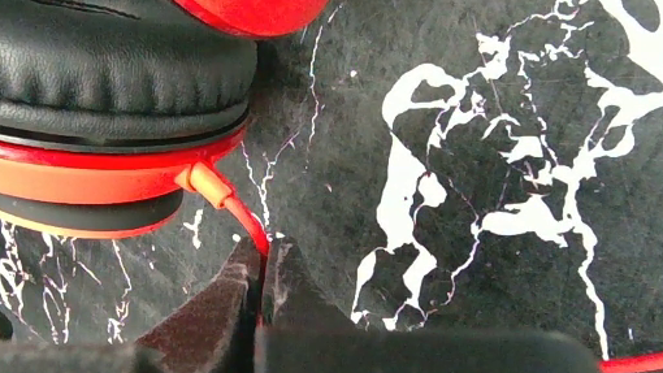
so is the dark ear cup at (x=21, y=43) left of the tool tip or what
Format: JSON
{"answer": true}

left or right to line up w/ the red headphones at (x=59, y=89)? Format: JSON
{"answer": "left"}

